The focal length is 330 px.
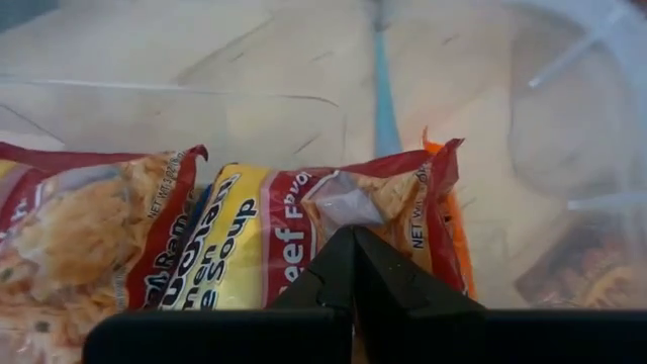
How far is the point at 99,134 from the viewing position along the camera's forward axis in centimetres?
21.2

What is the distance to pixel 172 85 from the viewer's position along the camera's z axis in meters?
0.22

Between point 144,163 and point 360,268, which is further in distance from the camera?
point 144,163

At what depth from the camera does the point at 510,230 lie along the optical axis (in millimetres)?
210

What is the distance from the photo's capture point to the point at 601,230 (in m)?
0.21

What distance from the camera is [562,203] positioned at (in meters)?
0.21

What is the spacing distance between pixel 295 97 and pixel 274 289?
15.0cm

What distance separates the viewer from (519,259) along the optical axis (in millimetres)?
206

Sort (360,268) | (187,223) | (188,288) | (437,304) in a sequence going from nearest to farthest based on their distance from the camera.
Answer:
(437,304) < (360,268) < (188,288) < (187,223)

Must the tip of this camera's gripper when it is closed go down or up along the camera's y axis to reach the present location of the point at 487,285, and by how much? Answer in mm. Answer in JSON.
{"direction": "down", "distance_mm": 43}

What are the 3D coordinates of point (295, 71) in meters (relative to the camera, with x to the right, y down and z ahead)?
(-0.021, -0.079, 0.225)

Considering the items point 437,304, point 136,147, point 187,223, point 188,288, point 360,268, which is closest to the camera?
point 437,304

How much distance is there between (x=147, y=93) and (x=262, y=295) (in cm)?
18.1

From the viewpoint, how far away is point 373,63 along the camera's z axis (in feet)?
0.75

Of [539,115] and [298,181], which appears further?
[539,115]

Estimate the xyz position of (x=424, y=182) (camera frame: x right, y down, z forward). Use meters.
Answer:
(0.034, -0.001, 0.112)

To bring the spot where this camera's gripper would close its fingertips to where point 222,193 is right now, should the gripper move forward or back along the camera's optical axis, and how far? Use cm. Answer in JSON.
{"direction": "forward", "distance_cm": 2.1}

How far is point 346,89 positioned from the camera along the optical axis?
0.735ft

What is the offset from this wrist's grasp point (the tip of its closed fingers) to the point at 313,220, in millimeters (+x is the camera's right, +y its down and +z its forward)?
(-14, -7, 3)

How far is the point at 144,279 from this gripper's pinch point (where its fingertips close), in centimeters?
8.1

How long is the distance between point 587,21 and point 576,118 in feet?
0.26

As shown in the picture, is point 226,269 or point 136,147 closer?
point 226,269

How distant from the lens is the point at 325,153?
8.46 inches

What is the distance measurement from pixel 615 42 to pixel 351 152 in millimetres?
214

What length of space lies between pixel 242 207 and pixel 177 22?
18.0cm

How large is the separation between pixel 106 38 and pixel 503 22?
285 millimetres

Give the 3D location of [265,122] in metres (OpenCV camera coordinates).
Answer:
(-0.040, -0.041, 0.217)
